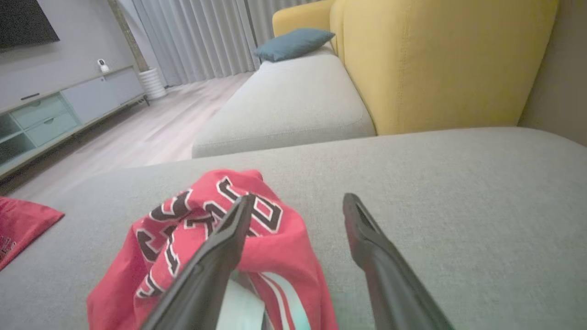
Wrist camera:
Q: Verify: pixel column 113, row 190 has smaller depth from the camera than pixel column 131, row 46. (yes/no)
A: Yes.
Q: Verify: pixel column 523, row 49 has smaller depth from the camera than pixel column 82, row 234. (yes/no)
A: No.
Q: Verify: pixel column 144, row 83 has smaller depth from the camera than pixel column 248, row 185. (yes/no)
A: No.
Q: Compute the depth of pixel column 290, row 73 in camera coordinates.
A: Approximately 1092 millimeters.
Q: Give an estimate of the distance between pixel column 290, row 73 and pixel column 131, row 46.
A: Approximately 3014 millimeters.
